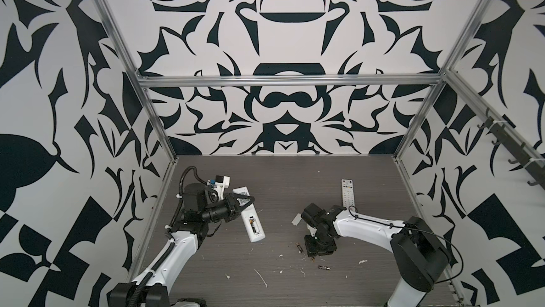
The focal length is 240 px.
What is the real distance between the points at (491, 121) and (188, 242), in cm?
91.3
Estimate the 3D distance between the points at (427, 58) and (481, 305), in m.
0.885
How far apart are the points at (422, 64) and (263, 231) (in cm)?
87.9
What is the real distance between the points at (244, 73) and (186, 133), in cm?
44.0
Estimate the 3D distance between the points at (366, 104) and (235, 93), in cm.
57.6
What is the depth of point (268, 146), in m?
1.232
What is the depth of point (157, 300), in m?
0.409
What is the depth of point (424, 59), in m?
0.911
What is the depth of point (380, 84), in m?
0.985
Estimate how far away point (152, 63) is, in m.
0.912
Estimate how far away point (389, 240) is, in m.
0.506
